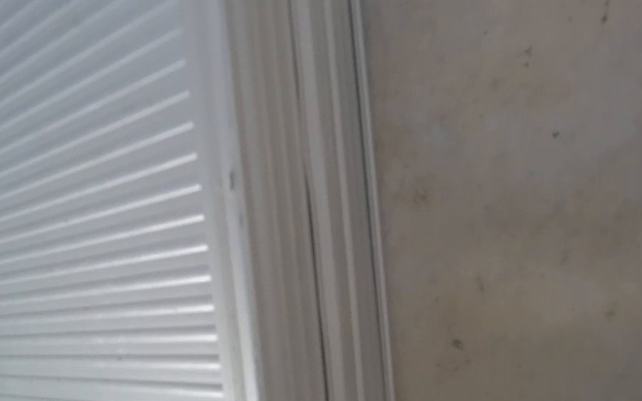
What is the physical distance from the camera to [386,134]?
0.128m

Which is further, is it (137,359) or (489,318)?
(489,318)

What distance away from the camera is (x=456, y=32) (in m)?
0.122

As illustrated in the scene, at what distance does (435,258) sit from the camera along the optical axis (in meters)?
0.121

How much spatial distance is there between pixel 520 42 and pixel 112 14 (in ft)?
0.275

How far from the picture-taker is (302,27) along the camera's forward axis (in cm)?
9.5

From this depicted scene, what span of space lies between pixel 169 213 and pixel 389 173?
2.46 inches

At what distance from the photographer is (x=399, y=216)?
12.6 centimetres

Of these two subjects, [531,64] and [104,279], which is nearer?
[104,279]

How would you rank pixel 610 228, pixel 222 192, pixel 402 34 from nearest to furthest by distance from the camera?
1. pixel 222 192
2. pixel 610 228
3. pixel 402 34

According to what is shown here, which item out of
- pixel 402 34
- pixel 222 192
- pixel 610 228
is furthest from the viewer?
pixel 402 34

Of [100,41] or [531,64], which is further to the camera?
[531,64]

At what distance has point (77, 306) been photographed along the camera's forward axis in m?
0.095

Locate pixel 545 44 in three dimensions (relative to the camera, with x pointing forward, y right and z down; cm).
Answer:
(11.4, 4.6, -2.9)

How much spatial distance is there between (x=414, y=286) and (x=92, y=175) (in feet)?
0.258

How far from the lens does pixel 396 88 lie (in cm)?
12.8

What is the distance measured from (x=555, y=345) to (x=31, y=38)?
0.128 meters

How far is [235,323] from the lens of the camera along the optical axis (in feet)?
0.248

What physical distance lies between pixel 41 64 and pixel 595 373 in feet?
0.431

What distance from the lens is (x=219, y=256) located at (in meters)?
0.078

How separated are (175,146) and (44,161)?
0.126 ft

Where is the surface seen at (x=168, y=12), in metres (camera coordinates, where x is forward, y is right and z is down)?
(0.085, -0.026, -0.028)

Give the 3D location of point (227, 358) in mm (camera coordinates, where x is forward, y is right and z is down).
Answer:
(76, -16, 25)
